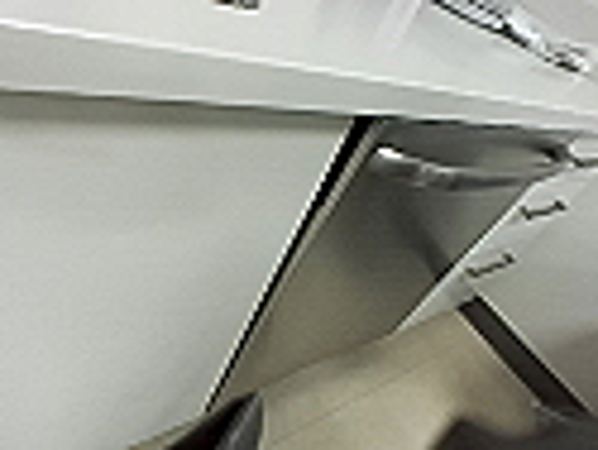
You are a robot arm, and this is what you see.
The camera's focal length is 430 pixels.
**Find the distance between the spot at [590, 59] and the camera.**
1.170 m

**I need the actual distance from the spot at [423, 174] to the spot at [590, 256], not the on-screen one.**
1.043 m

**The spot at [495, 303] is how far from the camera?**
1.502 m

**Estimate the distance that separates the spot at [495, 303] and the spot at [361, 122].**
1.255 m

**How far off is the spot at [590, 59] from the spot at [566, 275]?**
0.635 m

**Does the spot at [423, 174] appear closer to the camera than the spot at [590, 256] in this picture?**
Yes

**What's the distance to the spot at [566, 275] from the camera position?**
1.314 m

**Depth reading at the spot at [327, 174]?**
0.543 m

